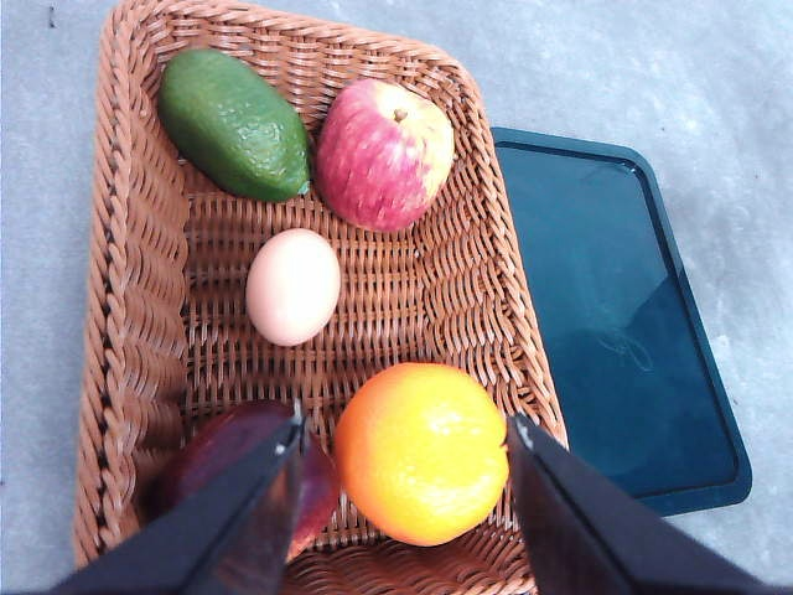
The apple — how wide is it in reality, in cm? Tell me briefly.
About 7 cm, judging by the image.
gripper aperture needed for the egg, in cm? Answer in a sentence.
My estimate is 4 cm.
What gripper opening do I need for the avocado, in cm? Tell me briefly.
Looks like 5 cm.
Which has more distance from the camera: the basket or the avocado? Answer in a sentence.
The avocado is deeper.
